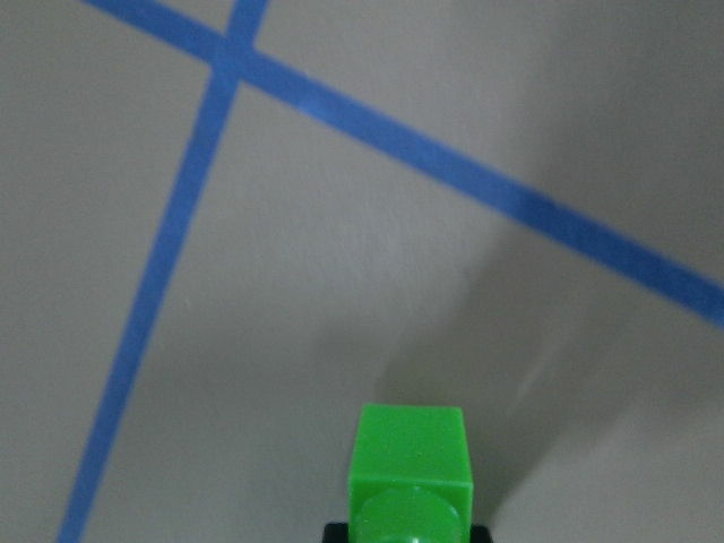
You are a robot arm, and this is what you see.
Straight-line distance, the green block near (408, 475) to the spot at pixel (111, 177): 14.0 centimeters.
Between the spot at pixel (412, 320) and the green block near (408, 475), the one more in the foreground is the green block near (408, 475).
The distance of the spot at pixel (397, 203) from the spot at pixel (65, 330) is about 13.5 centimeters.
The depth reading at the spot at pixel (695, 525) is 16.7 centimeters.
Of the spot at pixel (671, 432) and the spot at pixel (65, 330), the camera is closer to the spot at pixel (671, 432).
